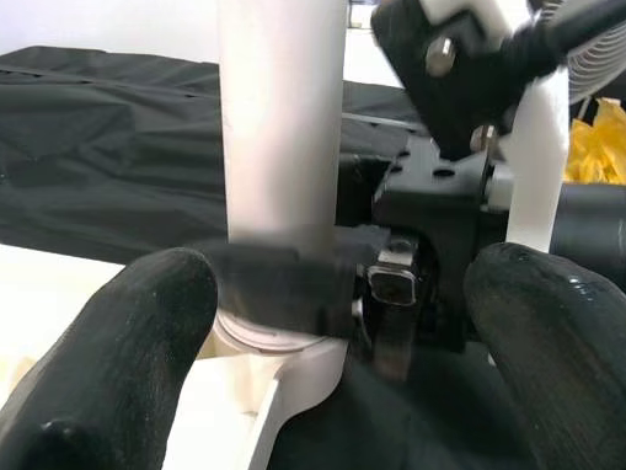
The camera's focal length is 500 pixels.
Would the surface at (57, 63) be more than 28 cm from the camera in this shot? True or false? true
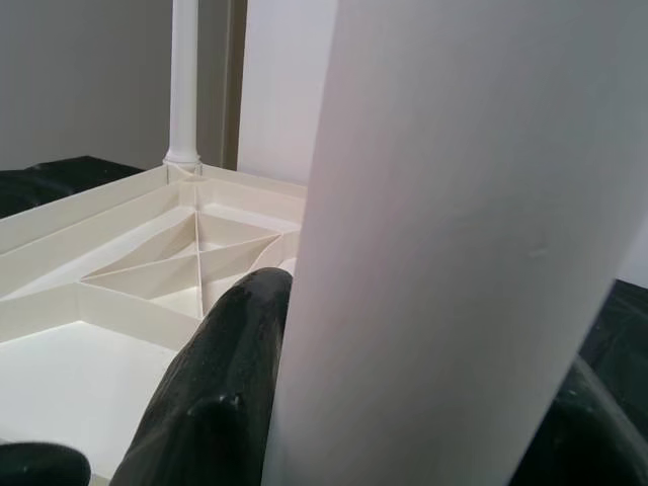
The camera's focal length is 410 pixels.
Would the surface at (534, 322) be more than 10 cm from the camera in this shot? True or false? false
